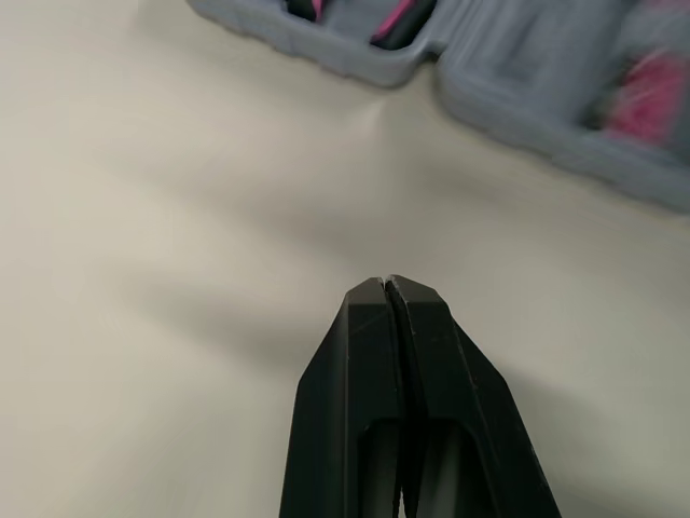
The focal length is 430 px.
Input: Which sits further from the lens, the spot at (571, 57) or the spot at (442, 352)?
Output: The spot at (571, 57).
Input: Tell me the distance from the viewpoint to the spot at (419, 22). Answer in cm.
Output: 17.6 cm.
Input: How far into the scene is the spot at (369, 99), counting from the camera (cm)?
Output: 17.7 cm.
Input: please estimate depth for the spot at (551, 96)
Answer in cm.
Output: 17.3 cm.
